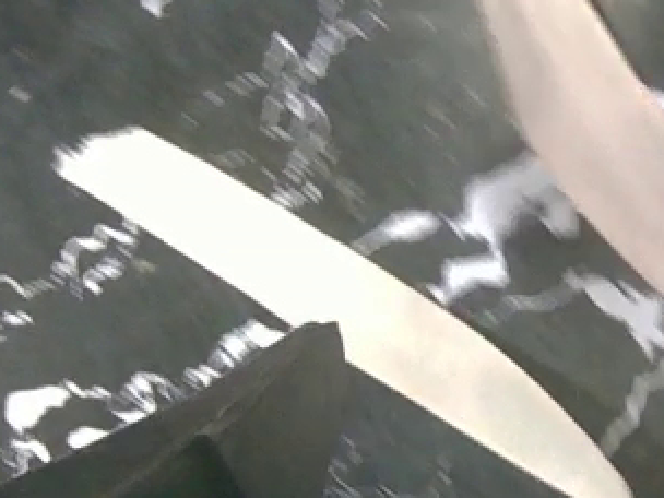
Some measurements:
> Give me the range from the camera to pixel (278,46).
19.5 centimeters
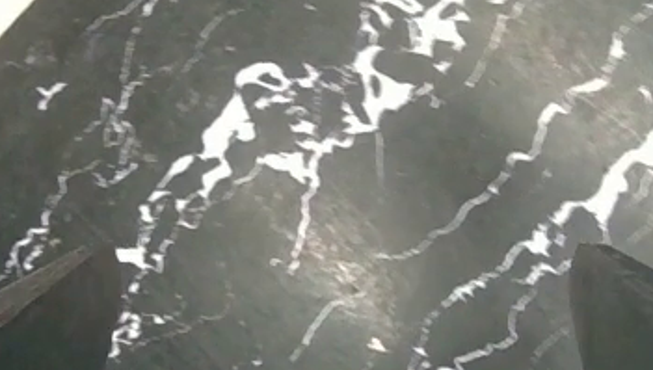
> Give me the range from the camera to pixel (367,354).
35.2 centimeters
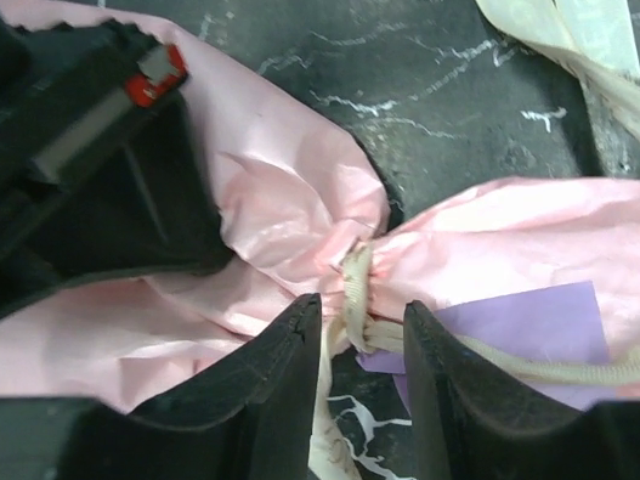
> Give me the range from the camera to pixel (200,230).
18.6 centimeters
